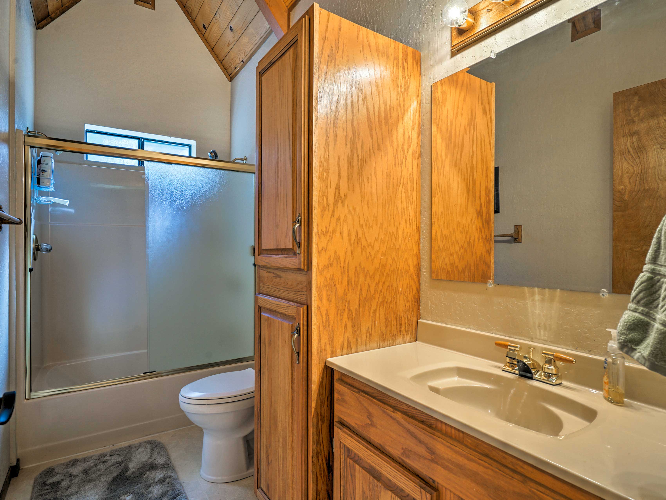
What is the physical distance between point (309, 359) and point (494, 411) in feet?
1.90

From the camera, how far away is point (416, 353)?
134 cm

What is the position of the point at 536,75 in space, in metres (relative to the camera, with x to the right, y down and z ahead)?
(0.62, -0.54, 1.15)

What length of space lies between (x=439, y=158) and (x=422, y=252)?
14.6 inches

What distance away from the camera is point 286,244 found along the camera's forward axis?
1364 millimetres

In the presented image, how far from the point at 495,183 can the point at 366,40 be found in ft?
2.25

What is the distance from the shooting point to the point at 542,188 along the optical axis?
1.13 meters

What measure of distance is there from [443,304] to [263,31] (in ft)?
7.52

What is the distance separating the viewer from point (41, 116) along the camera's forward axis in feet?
8.66

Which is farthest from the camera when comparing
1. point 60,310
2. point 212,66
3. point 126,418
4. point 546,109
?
point 212,66

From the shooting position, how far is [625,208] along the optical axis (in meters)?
0.97

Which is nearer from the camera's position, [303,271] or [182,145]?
[303,271]

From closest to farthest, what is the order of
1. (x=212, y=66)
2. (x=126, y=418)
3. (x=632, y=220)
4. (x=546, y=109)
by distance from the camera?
(x=632, y=220) < (x=546, y=109) < (x=126, y=418) < (x=212, y=66)

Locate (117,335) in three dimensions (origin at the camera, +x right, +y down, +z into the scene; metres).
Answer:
(-1.79, 0.71, 3.01)

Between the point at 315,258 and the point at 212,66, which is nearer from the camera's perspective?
the point at 315,258

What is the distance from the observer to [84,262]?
2.88m

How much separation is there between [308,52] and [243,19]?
1844mm

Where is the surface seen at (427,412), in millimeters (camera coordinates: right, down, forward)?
(220, 379, 870)

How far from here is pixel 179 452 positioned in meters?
2.08

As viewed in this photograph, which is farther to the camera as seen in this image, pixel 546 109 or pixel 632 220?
pixel 546 109

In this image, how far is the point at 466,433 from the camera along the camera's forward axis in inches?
31.2

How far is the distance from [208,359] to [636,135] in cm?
253

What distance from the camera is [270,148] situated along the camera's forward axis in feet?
4.85
